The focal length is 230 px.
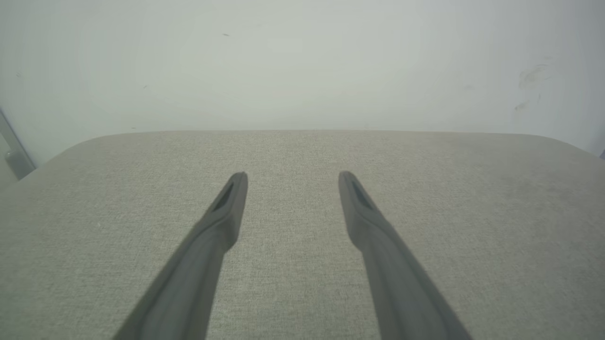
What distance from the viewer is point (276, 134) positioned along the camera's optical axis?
0.456 meters

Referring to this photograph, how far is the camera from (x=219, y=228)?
7.6 cm

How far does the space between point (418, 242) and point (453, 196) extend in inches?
4.13

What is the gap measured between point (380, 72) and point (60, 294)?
26.33 inches

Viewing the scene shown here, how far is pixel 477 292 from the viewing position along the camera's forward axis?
197 mm

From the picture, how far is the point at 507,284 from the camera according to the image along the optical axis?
0.666 feet

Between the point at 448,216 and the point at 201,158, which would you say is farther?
the point at 201,158

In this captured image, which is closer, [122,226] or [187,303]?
[187,303]

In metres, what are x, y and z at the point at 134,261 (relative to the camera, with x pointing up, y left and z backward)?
(-0.092, 0.150, -0.205)

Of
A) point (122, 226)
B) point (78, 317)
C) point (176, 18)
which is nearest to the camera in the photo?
point (78, 317)

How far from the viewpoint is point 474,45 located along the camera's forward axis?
0.574 meters

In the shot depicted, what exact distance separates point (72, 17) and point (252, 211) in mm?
624

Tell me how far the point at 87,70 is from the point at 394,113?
0.792 metres

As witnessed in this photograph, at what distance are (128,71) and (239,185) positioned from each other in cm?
64.1

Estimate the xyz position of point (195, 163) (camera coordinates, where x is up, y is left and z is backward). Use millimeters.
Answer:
(-4, 157, -346)

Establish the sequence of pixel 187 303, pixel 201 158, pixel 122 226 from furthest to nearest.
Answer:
pixel 201 158 → pixel 122 226 → pixel 187 303

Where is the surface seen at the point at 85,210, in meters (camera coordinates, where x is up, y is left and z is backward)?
(-0.058, 0.247, -0.256)

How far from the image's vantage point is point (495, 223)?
0.858 ft

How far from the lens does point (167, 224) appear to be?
0.794ft

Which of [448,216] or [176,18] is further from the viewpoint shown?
[176,18]

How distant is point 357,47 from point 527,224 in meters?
0.476

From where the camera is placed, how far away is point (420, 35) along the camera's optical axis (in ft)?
1.818

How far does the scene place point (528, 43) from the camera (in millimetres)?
578
